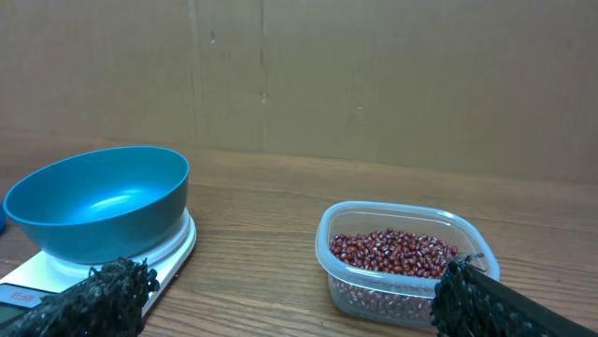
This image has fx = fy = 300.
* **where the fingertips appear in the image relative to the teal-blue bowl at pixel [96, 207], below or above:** below
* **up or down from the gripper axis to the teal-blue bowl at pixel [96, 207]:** down
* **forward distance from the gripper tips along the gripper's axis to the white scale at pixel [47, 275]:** 15.3 cm
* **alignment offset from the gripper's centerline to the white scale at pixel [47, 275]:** left 24.9 cm and down 15.1 cm
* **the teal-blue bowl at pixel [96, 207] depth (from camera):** 36.8 cm
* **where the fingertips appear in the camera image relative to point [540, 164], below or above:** below
